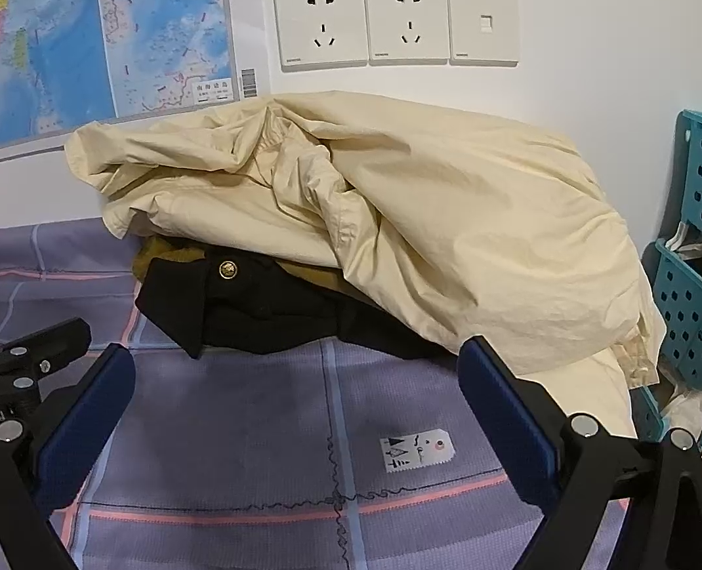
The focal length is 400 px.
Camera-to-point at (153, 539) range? approx. 170 millimeters
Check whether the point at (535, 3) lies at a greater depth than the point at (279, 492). yes
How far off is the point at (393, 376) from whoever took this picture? approx. 269 millimeters
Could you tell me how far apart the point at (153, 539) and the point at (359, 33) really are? approx. 439 millimeters
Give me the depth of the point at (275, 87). approx. 370 millimeters
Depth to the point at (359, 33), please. approx. 340 millimeters
